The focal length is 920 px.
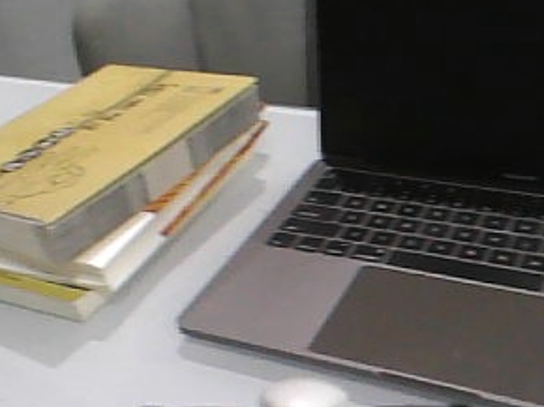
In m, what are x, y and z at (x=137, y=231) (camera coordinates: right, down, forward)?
(-0.084, 0.018, 0.577)

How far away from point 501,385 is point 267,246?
0.191 metres

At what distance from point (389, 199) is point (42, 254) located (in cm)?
23.2

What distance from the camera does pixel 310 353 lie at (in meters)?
0.498

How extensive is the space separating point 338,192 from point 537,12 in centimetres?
17.6

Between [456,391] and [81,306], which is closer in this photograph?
[456,391]

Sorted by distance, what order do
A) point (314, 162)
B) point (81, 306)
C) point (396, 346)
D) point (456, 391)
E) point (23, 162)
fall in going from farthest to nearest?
point (314, 162) → point (23, 162) → point (81, 306) → point (396, 346) → point (456, 391)

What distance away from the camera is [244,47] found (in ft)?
3.615

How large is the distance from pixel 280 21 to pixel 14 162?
0.544m

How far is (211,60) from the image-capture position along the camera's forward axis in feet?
3.643

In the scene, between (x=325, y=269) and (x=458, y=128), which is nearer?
(x=325, y=269)

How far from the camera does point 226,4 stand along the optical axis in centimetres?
108.9

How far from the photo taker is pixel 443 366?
47.7cm

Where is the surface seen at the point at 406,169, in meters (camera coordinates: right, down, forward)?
(0.096, -0.024, 0.658)

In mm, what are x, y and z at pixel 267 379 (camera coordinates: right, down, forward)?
(-2, 95, 494)

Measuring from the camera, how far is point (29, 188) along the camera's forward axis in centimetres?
57.2

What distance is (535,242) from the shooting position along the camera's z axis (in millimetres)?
564

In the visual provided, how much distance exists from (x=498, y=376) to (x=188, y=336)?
17.8 centimetres

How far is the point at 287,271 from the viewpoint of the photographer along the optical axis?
567mm

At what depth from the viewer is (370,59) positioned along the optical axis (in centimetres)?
64.2

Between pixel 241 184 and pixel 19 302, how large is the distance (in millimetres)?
190

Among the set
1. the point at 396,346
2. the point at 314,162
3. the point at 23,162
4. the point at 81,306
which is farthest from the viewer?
the point at 314,162
